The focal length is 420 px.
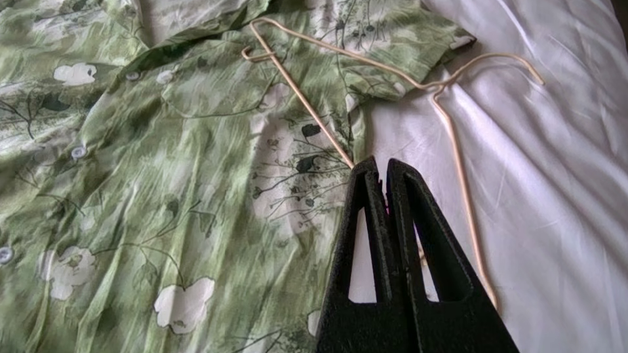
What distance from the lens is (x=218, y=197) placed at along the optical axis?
0.364 m

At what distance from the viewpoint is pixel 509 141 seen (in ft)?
1.196

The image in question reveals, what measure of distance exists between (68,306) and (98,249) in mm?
47

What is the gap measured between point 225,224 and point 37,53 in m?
0.331

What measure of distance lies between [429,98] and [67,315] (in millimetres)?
357

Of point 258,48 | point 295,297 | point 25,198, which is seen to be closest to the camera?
point 295,297

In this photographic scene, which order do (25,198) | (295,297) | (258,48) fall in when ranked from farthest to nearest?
(258,48) > (25,198) > (295,297)

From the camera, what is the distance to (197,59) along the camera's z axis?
1.540 feet

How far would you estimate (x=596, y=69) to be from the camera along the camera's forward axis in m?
0.429

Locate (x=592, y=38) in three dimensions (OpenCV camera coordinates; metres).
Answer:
(0.318, -0.158, 0.456)

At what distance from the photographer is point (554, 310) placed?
280 mm

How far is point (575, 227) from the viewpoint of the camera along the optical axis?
31.0 centimetres

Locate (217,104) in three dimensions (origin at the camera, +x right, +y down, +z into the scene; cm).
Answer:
(-9.4, -7.1, 43.2)

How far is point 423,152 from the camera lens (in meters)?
0.377

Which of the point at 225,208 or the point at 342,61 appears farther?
the point at 342,61

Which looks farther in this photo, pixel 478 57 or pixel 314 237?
pixel 478 57

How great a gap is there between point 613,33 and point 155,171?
1.730 ft

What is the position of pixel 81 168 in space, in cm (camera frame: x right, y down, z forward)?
(-20.6, -0.7, 39.6)

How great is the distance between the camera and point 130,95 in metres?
0.443

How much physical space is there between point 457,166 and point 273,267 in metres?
0.180

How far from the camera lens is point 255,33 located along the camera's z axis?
49.4 centimetres

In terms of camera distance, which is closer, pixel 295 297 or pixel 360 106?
pixel 295 297

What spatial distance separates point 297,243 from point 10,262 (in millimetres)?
220
